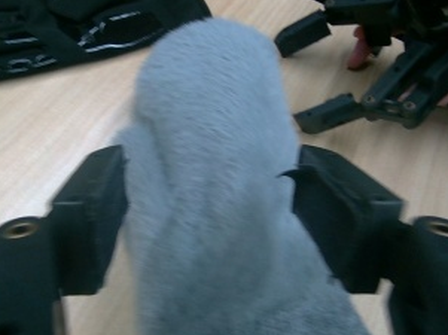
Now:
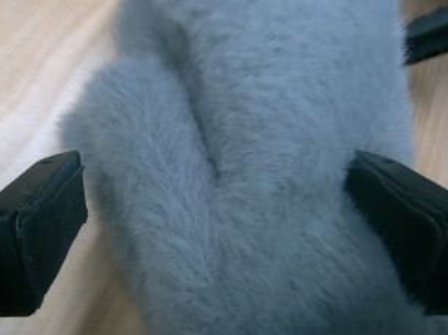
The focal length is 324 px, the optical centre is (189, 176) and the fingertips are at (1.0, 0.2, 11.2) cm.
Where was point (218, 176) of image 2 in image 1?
[180, 201]
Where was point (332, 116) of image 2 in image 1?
[248, 165]
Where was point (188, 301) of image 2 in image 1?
[167, 266]
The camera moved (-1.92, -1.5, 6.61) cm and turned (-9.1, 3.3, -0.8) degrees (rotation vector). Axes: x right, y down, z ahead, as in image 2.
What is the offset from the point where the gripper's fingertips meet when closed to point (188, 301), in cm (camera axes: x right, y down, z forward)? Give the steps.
In image 1: (167, 266)
Lens distortion: small
With the camera's turn undone = (167, 266) rotated by (9.1, -3.3, 0.8) degrees = (148, 212)
Shift in y = 212 - 301 = -89 px
Pixels from centre = 212 - 176 = 36 px
Depth = (focal length · move down - pixels from centre · move ahead) / shift = (324 · (-1.5) - 36 · 6.61) / (-89) = (-486 - 237.96) / (-89) = -723.96 / (-89) = 8.1 cm
Right of the camera = (x - centre x) · depth / focal length = (188 - 189) · 8.1 / 324 = 0.0 cm
Down from the camera = (y - centre y) · depth / focal length = (301 - 176) · 8.1 / 324 = 3.1 cm
Offset = (right, down, depth) - fingertips = (0.0, 3.1, 8.1) - (1.0, 0.2, 11.2) = (-1.0, 2.9, -3.1) cm
Between the fingers? no
